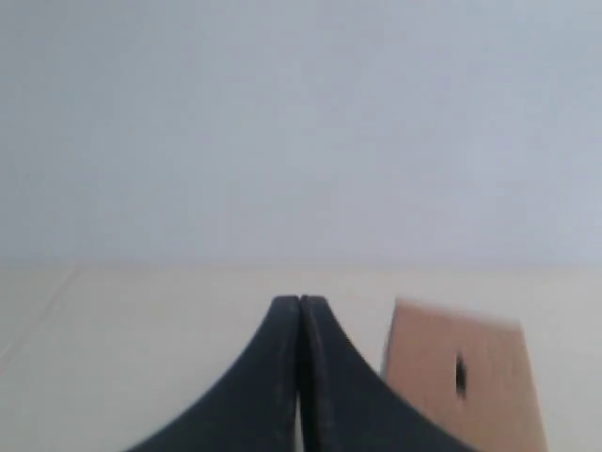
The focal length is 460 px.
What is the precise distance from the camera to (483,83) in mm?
670

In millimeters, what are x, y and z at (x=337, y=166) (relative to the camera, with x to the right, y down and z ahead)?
(60, -61, 729)

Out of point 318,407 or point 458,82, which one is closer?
point 318,407

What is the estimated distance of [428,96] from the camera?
680mm

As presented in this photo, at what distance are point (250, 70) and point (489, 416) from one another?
1.685ft

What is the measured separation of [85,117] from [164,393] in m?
0.412

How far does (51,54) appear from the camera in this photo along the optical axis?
2.152ft

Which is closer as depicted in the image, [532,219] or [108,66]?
[108,66]

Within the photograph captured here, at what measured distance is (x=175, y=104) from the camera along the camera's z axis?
687 mm

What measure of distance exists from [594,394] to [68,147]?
810mm

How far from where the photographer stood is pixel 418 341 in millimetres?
505

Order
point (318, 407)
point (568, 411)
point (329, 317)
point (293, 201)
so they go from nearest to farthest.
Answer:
point (318, 407) < point (329, 317) < point (568, 411) < point (293, 201)

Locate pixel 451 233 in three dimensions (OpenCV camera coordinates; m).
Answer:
(0.255, 0.047, 0.777)

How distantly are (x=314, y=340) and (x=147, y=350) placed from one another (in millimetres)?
631

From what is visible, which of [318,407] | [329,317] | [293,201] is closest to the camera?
[318,407]

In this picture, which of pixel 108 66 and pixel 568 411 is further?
pixel 108 66

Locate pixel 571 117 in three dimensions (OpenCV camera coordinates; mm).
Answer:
(402, -130, 691)

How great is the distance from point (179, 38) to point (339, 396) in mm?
650

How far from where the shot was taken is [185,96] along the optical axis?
0.681 m

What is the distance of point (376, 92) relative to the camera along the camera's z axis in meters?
0.678

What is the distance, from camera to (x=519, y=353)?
1.612 feet

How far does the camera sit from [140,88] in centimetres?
67.7

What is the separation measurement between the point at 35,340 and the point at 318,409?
2.415 ft
